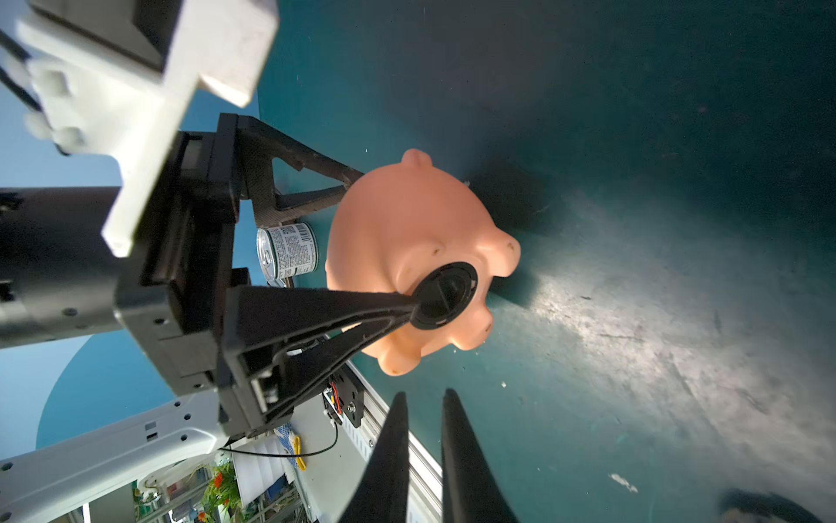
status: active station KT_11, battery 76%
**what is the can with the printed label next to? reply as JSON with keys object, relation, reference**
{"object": "can", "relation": "next to", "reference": "piggy bank"}

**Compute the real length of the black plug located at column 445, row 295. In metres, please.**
0.042

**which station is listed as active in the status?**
The active station is KT_11.

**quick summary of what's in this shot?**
A black robot gripper is at a peach-coloured piggy bank over a dark green surface, with a can behind it and a cluttered workspace in the background.

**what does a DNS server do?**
It translates domain names into IP addresses.

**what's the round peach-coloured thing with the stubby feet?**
It looks like a piggy bank, seen from its underside.

